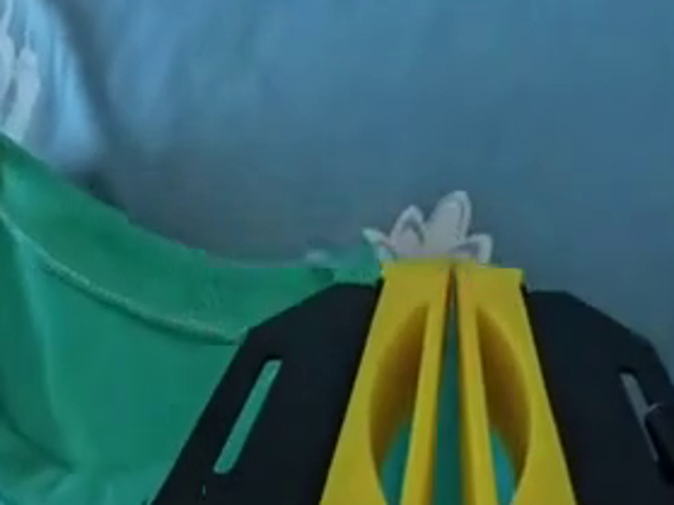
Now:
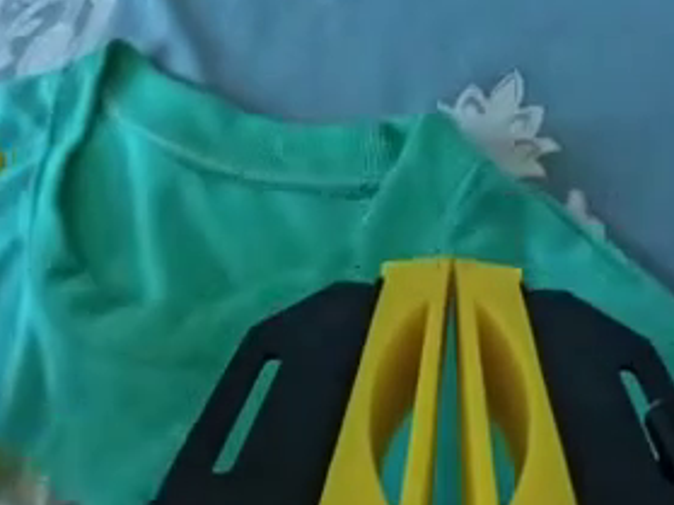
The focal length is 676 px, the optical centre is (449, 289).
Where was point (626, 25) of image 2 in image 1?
[592, 117]
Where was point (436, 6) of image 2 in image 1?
[368, 97]
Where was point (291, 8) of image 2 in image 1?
[209, 103]
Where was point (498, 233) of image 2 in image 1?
hidden
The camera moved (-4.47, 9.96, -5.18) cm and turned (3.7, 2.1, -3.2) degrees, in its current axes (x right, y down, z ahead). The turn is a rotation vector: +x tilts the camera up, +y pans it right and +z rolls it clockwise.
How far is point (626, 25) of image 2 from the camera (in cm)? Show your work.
Match in image 1: (592, 117)
Lens distortion: too large to triangulate
Depth ≈ 38.6 cm
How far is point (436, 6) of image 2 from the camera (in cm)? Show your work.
Match in image 1: (368, 97)
Lens distortion: too large to triangulate
Depth ≈ 42.1 cm
